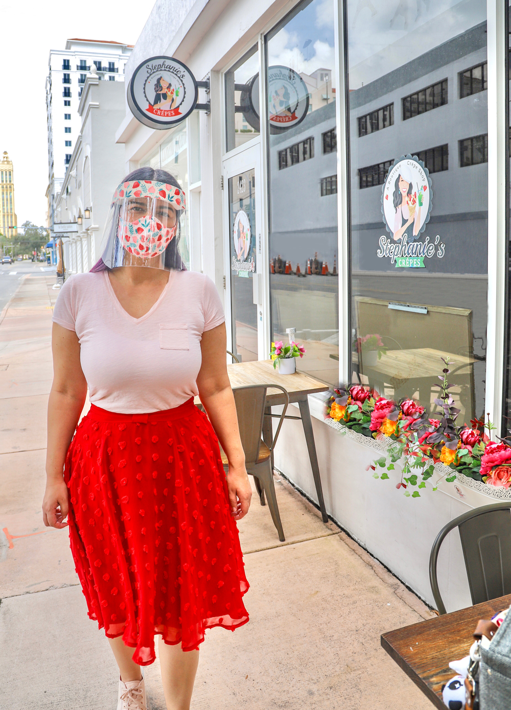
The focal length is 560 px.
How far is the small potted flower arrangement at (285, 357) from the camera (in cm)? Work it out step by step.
Edges: (269, 353), (304, 353)
Actual size ≈ 24.8 cm
Size in the image = 304 - 269 = 35 px
Depth = focal length × actual size / size in the image = 560 × 24.8 / 35 = 396.8 cm
